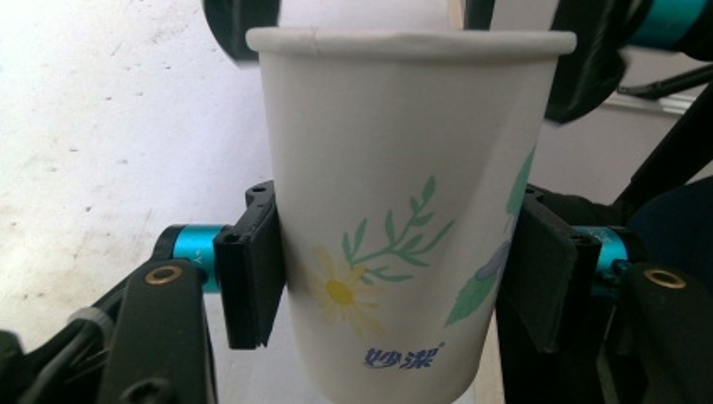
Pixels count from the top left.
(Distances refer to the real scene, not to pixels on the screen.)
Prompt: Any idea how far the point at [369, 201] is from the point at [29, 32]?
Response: roughly 33.4 centimeters

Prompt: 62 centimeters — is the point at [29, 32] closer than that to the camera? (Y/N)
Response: Y

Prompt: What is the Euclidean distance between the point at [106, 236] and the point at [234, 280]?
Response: roughly 14.8 centimeters

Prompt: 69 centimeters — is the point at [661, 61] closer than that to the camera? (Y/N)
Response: N

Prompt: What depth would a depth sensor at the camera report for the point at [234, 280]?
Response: roughly 7.4 centimeters

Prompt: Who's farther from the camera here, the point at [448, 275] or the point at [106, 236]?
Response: the point at [106, 236]

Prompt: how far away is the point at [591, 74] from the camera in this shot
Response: roughly 7.9 centimeters

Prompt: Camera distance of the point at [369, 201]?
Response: roughly 6.3 centimeters

